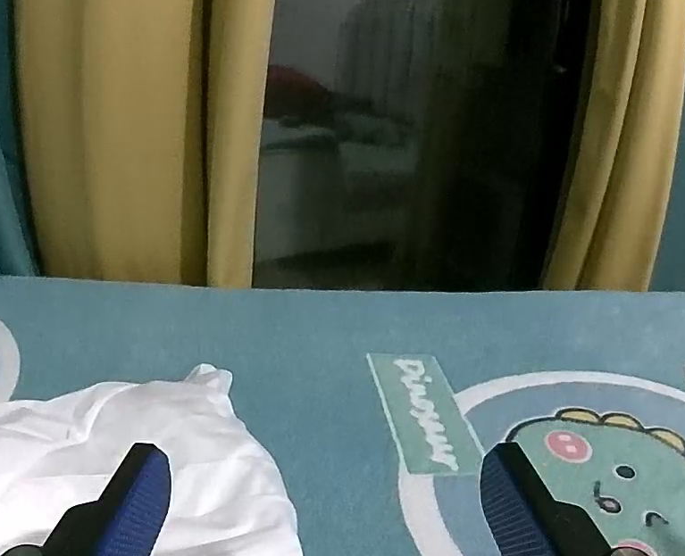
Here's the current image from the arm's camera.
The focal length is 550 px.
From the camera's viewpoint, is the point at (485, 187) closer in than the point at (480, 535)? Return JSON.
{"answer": false}

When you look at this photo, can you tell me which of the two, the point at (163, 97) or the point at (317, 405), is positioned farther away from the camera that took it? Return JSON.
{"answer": "point at (163, 97)"}

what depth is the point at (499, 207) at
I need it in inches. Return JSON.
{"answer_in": 46.4}

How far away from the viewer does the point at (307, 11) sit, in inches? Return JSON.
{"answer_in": 34.8}

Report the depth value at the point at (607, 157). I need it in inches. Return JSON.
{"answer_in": 35.4}

